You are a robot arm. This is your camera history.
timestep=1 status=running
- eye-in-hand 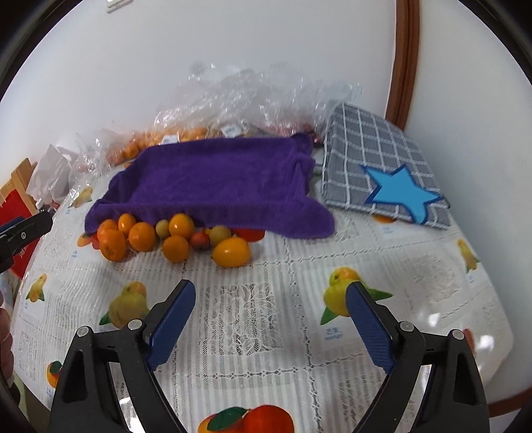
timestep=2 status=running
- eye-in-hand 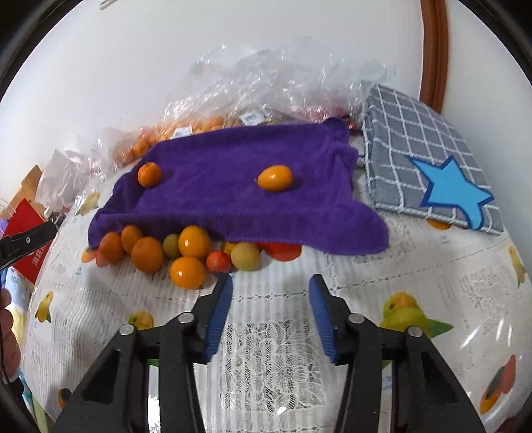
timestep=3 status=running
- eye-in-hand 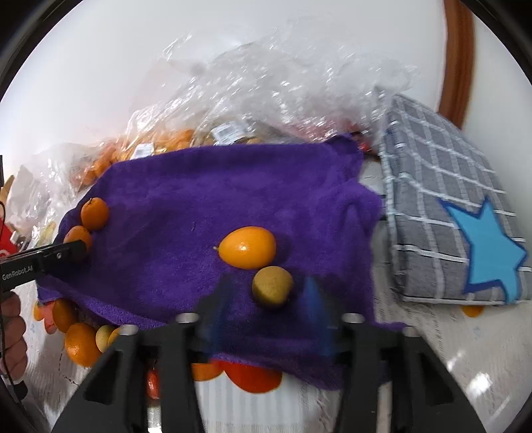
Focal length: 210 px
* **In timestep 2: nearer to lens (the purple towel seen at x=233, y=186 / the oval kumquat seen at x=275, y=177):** the oval kumquat
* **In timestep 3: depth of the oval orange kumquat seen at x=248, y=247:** 138 millimetres
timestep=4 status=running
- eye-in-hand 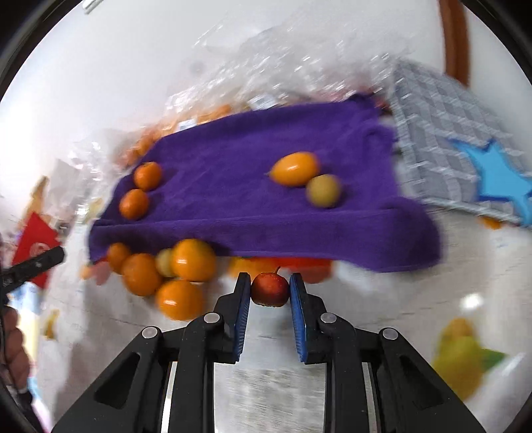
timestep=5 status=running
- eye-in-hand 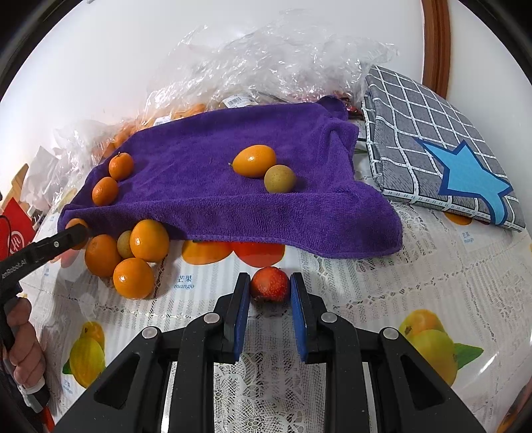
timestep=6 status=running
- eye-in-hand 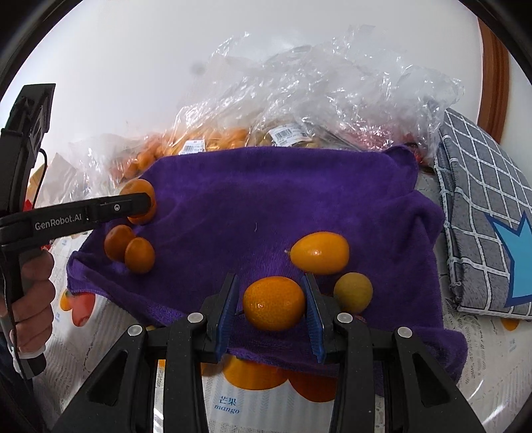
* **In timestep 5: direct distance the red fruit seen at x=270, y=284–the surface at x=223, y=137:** 236 millimetres
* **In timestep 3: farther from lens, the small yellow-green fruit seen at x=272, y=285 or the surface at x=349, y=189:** the surface at x=349, y=189
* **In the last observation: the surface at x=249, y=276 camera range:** 156 millimetres
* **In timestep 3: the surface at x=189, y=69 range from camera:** 255 millimetres
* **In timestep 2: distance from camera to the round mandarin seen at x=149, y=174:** 278 millimetres
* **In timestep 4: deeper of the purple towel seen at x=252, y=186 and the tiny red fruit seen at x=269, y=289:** the purple towel
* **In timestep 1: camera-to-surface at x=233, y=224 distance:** 260 millimetres
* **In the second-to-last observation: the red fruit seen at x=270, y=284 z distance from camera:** 109 millimetres
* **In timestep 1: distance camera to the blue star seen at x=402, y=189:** 294 millimetres
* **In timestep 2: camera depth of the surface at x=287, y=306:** 162 millimetres
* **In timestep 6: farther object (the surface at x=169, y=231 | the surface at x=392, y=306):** the surface at x=169, y=231
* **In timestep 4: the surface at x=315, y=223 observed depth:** 124 millimetres
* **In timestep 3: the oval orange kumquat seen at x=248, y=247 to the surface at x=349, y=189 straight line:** 90 millimetres
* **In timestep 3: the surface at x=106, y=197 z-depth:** 225 millimetres
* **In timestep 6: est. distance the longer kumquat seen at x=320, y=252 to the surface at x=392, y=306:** 66 millimetres
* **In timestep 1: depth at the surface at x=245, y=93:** 410 millimetres
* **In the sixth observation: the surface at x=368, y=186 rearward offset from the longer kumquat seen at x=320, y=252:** 65 millimetres
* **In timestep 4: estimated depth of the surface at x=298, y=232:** 131 millimetres
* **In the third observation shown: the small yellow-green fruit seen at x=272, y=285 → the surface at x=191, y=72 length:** 359 millimetres
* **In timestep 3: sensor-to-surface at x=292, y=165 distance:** 223 millimetres
